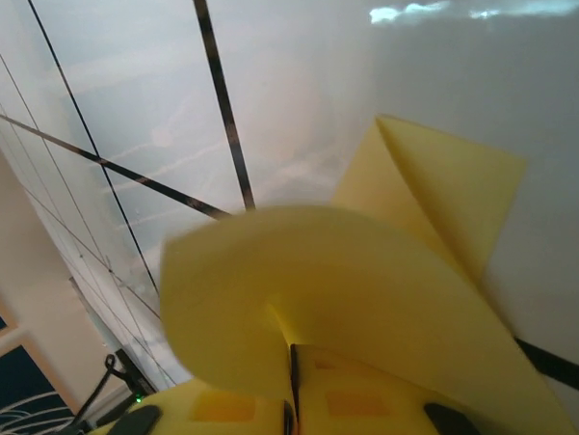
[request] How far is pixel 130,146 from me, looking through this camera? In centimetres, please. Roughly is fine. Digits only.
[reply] 12
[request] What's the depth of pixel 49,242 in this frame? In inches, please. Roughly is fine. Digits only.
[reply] 24
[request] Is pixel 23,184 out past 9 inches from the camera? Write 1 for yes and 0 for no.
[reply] 1
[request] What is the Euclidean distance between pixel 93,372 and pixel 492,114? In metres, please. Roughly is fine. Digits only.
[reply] 0.88
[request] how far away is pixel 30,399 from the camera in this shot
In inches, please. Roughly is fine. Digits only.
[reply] 26
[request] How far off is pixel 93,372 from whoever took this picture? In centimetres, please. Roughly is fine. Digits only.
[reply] 74
